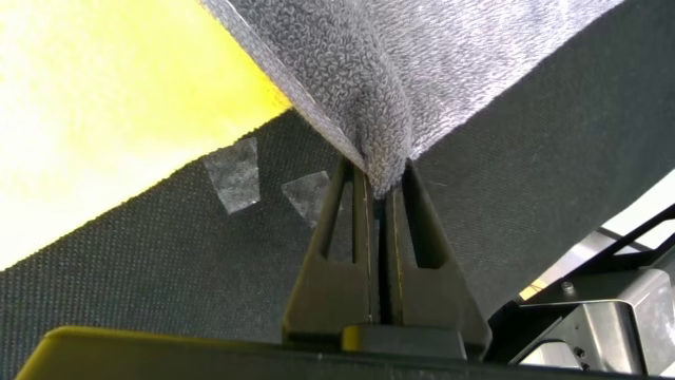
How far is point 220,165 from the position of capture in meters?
0.13

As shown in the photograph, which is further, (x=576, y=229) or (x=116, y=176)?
(x=576, y=229)

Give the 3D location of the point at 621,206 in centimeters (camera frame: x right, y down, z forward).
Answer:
(23.0, 1.4, 26.7)

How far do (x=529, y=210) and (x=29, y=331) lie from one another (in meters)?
0.26

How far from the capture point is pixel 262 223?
141 mm

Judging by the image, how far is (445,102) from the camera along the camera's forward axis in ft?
0.53

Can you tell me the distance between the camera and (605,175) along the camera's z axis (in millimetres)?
241

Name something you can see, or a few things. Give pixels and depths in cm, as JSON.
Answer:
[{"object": "grey towel", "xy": [381, 95], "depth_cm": 12.9}, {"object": "yellow towel", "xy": [95, 116], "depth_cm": 9.9}]

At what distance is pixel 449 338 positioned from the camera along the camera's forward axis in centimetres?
7.5

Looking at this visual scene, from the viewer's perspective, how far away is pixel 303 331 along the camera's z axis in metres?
0.08

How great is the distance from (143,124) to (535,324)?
0.38 meters

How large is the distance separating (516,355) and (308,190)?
30.2 cm

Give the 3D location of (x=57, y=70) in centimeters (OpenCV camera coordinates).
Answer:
(-7.5, -3.2, 9.2)

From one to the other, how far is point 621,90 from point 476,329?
225mm

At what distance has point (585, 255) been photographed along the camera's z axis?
36.1 centimetres

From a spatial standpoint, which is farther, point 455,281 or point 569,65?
point 569,65

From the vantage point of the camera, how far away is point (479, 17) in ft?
0.51

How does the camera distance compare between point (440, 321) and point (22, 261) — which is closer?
point (440, 321)
